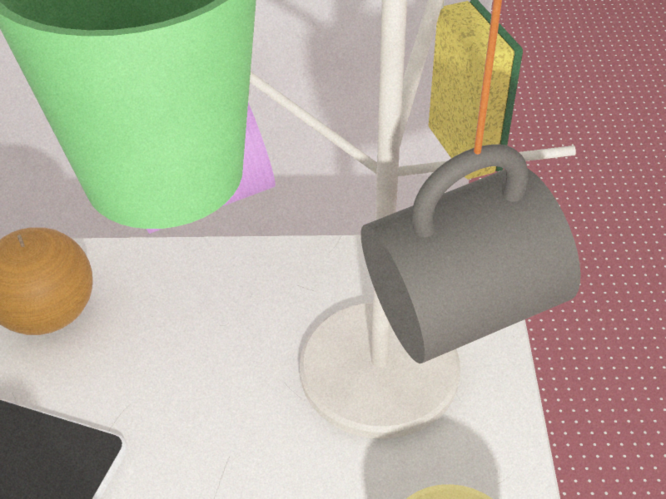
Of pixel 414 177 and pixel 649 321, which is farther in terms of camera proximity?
pixel 649 321

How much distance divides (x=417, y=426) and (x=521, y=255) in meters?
0.231

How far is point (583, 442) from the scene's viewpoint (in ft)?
4.281

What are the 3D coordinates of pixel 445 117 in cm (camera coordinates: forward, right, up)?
(66.7, 8.5, 10.0)

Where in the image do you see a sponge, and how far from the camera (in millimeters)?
[466, 81], 615 millimeters

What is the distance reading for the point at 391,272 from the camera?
0.415 meters

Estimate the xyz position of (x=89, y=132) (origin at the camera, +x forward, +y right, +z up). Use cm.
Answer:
(27.6, -7.6, 3.7)

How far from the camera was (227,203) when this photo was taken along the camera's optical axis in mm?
603

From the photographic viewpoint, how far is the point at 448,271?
401 mm

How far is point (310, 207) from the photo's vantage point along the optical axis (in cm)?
107.0

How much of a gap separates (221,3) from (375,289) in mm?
239

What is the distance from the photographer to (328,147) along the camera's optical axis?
1002mm

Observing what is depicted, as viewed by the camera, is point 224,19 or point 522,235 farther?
point 522,235

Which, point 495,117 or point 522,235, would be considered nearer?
point 522,235

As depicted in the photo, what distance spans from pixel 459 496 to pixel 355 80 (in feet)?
1.792

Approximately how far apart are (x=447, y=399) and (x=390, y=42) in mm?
278

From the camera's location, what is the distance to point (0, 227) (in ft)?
3.586

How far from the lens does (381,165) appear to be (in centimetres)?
49.7
